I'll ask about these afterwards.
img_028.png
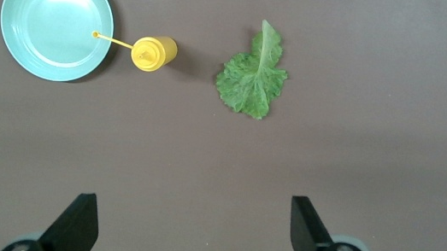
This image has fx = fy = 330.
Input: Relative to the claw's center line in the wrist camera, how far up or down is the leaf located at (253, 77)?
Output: Up: 2cm
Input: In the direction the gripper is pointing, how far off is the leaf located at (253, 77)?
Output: 43cm
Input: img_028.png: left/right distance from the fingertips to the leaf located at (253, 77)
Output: Right: 8cm
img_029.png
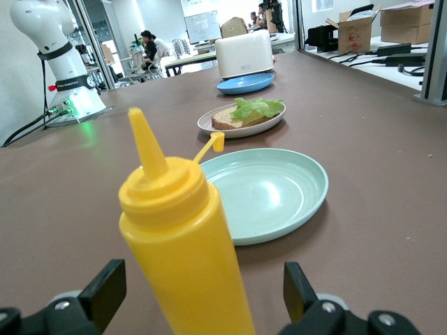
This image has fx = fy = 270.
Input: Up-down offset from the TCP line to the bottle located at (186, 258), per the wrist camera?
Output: Up: 3cm
